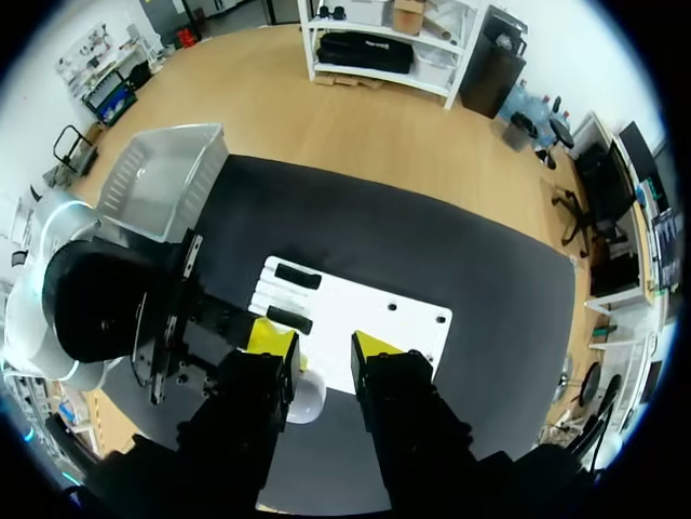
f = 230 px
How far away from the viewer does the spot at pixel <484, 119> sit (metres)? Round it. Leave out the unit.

1.39

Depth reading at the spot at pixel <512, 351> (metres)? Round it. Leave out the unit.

0.29

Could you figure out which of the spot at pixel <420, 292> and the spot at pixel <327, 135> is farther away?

spot at pixel <327, 135>

